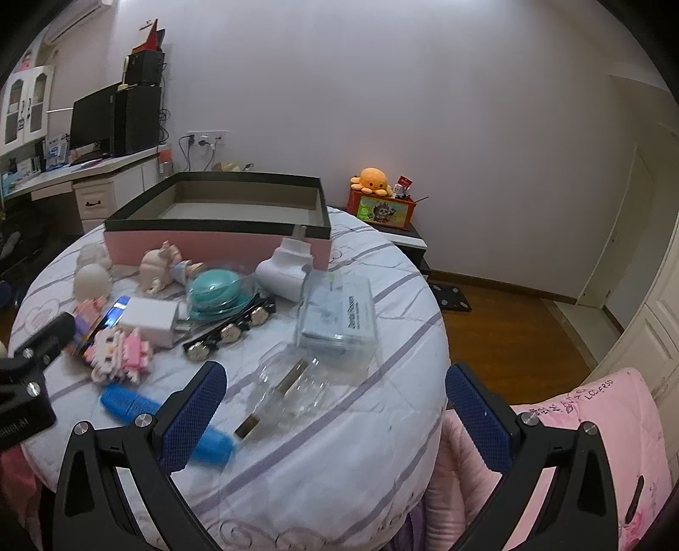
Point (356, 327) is 2 cm above the tabletop.
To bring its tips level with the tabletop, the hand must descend 6 cm.
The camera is 16 cm above the tabletop.
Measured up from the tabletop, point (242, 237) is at 4 cm.
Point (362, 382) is 0 cm above the tabletop.
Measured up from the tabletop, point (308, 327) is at 2 cm.
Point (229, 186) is 3 cm above the tabletop.
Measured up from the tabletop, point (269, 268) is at 3 cm.
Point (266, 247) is 3 cm above the tabletop.
